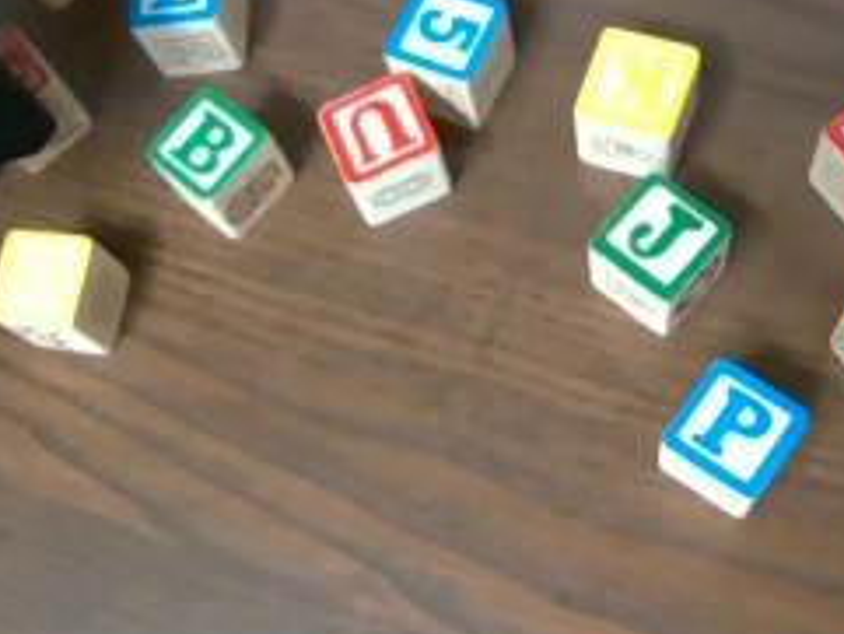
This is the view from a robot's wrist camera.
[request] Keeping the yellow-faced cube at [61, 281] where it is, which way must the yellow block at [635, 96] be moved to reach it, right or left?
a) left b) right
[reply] a)
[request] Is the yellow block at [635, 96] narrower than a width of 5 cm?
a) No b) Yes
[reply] b)
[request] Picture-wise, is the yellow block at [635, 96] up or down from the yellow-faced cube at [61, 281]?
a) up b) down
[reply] a)
